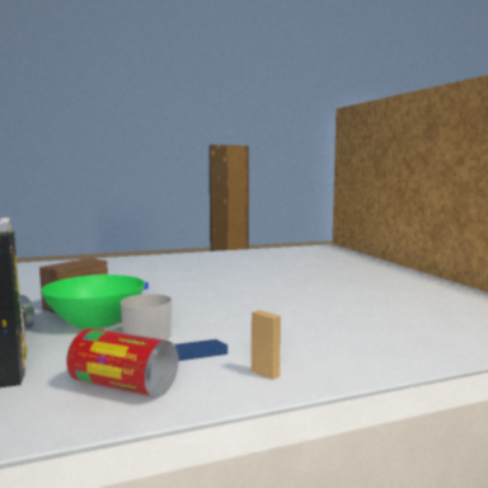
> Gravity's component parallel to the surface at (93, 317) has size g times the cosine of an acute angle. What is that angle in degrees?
39 degrees
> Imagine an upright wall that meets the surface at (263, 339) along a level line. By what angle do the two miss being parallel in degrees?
0 degrees
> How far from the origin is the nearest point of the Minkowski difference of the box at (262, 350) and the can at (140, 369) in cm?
9.7 cm
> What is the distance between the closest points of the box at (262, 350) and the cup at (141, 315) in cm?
17.5 cm
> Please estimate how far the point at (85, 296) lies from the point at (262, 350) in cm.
42.6 cm
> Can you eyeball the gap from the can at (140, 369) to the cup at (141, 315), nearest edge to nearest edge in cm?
8.7 cm
